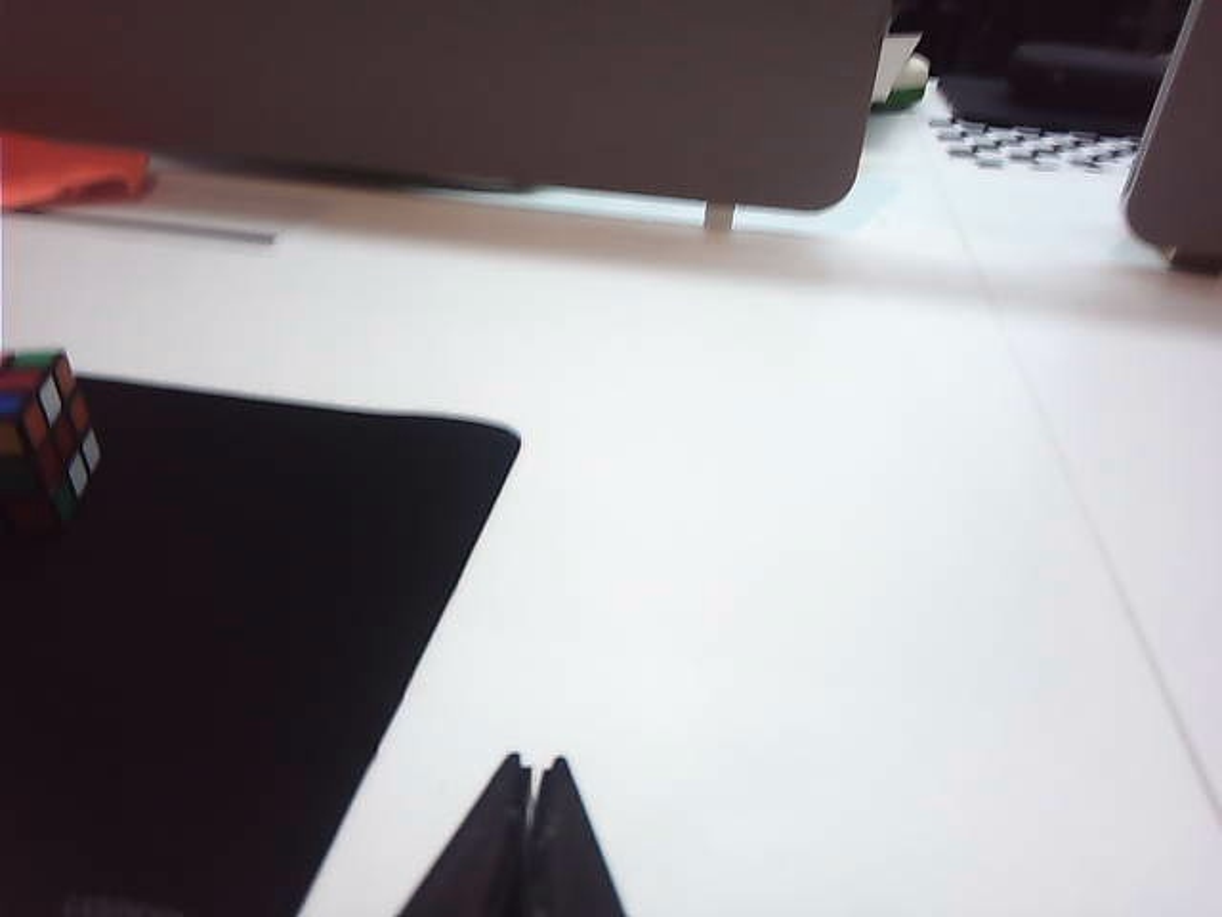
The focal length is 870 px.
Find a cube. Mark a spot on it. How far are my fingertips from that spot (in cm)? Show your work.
Where the fingertips would meet: at (540, 794), depth ≈ 9.6 cm
Cube: at (42, 436), depth ≈ 34.5 cm
Forward = object depth − fingertip depth = 34.5 − 9.6 = 24.9 cm
Right of the fingertips ≈ -22.0 cm
Down from the fingertips ≈ -4.5 cm
Straight-line distance = √(forward² + right² + down²) = √(24.9² + (-22.0)² + (-4.5)²) = 33.5 cm
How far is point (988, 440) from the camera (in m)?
0.459
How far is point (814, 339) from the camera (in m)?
0.551
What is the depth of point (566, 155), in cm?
69.0
